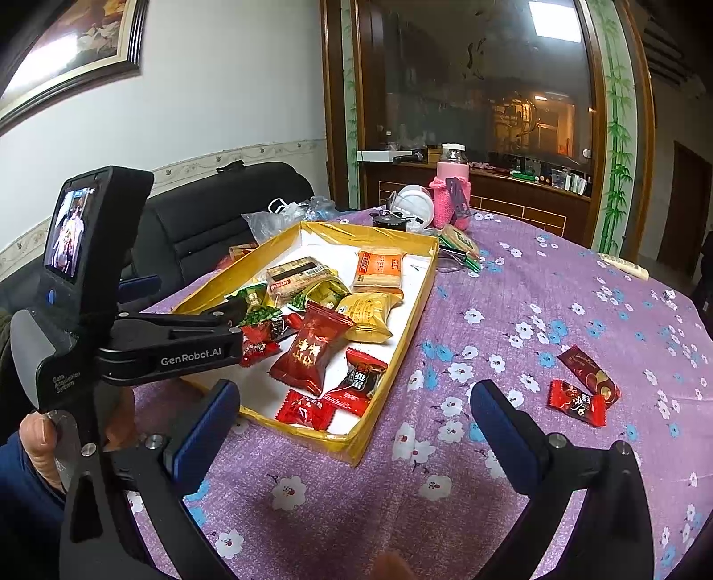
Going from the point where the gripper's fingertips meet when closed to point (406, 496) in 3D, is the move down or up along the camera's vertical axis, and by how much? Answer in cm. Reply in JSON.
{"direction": "down", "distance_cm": 8.5}

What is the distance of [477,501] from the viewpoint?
0.419 ft

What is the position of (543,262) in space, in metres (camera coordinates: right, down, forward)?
(0.339, -0.070, 0.408)

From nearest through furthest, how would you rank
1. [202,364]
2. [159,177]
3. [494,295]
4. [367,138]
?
[202,364] < [494,295] < [159,177] < [367,138]

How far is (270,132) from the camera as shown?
1.40m

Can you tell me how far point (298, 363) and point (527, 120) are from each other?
1461 mm

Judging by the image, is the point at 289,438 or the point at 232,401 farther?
the point at 289,438

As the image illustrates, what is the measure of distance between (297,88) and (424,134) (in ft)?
2.97

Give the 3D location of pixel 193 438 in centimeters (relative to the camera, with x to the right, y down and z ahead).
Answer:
(-4.9, 4.2, 6.5)

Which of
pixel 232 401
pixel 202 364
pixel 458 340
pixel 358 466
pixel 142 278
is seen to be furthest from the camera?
pixel 458 340

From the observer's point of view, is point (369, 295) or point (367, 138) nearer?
point (369, 295)

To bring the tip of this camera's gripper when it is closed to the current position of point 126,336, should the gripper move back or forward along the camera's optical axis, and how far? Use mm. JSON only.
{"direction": "back", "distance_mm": 31}

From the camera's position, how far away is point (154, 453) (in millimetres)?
54

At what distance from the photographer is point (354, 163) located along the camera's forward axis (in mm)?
1612

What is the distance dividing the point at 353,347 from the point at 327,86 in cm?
169.7

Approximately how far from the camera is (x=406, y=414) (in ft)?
0.60

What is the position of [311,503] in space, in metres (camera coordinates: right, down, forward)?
(-0.027, 0.127, 0.135)

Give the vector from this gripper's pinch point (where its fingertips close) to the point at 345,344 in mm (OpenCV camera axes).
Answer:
(-11, 5, 132)

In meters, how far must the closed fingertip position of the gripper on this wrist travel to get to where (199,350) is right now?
0.08

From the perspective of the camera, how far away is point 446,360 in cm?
23.7

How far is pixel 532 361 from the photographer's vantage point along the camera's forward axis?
229 mm

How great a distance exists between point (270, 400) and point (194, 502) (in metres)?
0.11

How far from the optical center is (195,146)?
3.570 feet

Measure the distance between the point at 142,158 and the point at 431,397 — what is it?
1.50 m

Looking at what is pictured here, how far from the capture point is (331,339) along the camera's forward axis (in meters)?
0.23

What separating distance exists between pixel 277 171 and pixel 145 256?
0.83m
